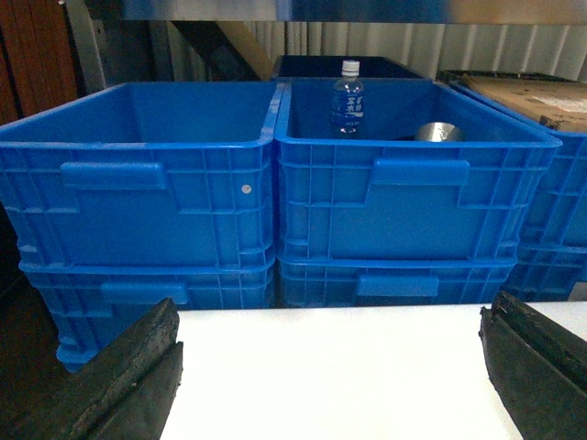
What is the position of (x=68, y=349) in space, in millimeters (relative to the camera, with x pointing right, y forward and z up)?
(-324, 517, -171)

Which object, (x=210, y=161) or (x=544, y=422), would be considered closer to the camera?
(x=544, y=422)

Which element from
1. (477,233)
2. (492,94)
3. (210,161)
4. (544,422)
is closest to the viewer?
(544,422)

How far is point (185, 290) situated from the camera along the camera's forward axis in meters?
0.450

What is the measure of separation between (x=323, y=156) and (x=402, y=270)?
0.609ft

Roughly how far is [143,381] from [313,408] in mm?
308

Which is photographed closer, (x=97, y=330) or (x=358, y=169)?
(x=358, y=169)

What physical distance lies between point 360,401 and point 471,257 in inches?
9.21

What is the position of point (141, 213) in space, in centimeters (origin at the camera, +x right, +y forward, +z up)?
(-17.3, 40.6, 1.7)

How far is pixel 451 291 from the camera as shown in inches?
19.35

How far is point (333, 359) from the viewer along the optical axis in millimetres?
402

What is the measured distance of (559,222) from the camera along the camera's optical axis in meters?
0.487

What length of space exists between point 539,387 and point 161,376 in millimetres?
88

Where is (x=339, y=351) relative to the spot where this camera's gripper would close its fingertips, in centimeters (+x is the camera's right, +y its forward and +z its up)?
(3.6, 31.1, -11.5)

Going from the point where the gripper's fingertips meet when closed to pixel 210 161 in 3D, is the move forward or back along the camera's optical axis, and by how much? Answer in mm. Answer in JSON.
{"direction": "forward", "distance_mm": 274}

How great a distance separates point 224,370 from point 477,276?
335mm

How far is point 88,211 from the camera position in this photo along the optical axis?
1.328ft

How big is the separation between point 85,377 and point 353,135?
2.299ft

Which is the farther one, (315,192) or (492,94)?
(492,94)

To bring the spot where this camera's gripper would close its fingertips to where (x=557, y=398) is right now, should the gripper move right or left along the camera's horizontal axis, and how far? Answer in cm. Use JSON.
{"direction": "right", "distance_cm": 4.7}

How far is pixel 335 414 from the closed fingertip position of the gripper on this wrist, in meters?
0.292

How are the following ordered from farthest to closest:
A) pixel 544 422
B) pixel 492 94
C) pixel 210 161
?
pixel 492 94 → pixel 210 161 → pixel 544 422

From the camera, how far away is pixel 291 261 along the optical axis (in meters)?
0.462

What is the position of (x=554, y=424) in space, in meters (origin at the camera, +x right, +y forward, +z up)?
(0.055, 0.080, -0.043)

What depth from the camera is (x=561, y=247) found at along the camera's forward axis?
0.501m

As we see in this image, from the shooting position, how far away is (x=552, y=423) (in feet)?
0.265

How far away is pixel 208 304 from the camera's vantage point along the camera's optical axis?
474 mm
